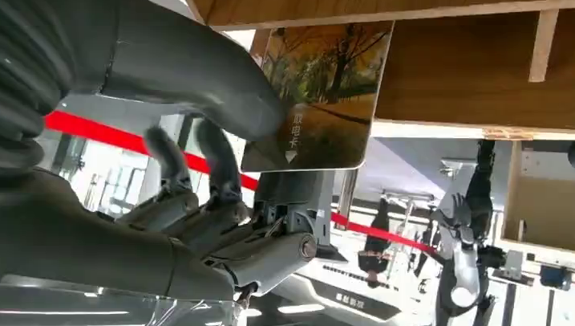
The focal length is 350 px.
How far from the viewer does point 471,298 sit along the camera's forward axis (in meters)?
1.554

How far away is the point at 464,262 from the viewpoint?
5.264 ft

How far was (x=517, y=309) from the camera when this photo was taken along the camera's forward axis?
6.440 meters

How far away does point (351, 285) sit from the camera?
756.3 cm

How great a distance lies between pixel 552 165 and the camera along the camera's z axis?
242.7 cm

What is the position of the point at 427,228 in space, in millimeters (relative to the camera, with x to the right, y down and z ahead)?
(2743, 1281, 6780)

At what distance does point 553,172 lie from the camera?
239.4 cm

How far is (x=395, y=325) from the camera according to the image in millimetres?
6742

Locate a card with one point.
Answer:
(320, 95)

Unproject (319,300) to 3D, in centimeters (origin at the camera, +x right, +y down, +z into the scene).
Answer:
(73.7, 317.7, 794.1)

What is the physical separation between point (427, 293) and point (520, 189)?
15.658 ft

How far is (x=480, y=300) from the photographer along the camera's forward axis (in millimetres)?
1649
